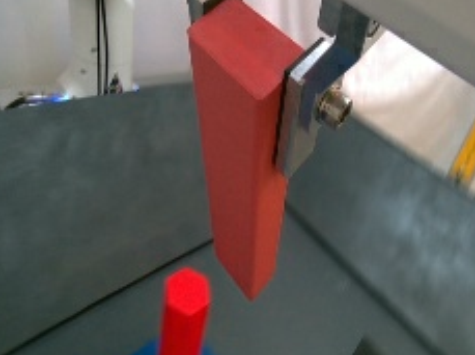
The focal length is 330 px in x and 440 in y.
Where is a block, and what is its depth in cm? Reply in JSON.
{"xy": [187, 293], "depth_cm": 28.4}
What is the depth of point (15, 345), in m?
0.367
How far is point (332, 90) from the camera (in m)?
0.109
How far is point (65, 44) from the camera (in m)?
0.808
